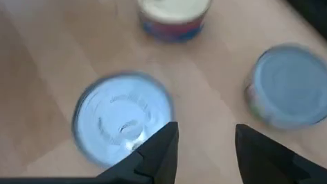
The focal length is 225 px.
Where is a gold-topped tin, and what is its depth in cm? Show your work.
Location: (173, 1)
Opposite edges: (136, 4), (210, 4)
Apparent size = 210 - 136 = 74 px
Real size ≈ 7.3 cm
Depth = focal length · real size / apparent size = 225 · 7.3 / 74 = 22.2 cm
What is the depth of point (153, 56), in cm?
24.6
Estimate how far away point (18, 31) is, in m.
0.242
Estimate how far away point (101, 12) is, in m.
0.261
